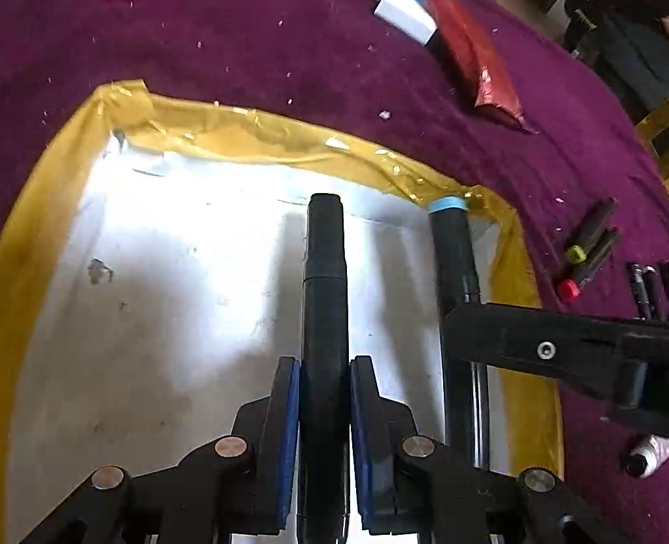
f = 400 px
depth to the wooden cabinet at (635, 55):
No wooden cabinet visible
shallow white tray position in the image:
(4, 297)
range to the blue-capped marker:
148 millimetres
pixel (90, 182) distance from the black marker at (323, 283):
93 millimetres
